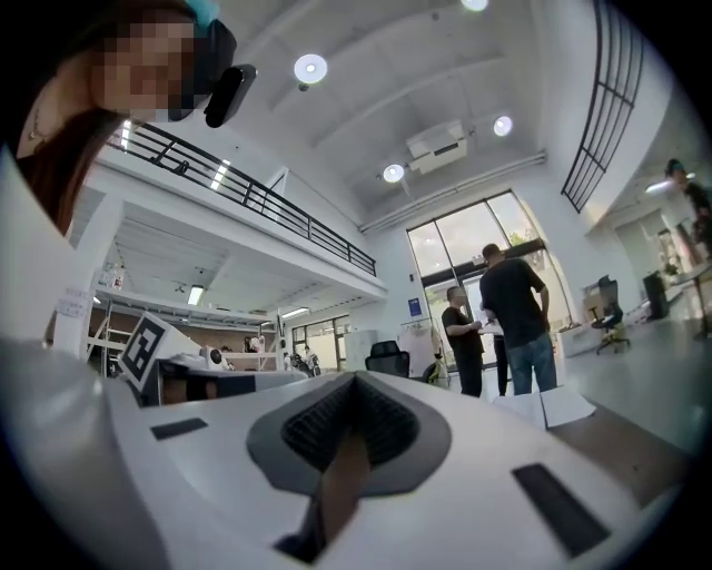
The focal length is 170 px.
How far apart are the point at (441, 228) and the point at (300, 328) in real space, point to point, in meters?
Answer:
6.125 meters
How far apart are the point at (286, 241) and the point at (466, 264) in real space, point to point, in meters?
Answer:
4.145 meters
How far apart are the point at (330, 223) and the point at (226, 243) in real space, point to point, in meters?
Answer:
2.858 meters
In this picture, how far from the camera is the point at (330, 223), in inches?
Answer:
161.0 inches
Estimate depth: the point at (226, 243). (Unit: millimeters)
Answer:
1585 millimeters
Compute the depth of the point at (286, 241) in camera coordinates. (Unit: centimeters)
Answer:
216.8 centimeters
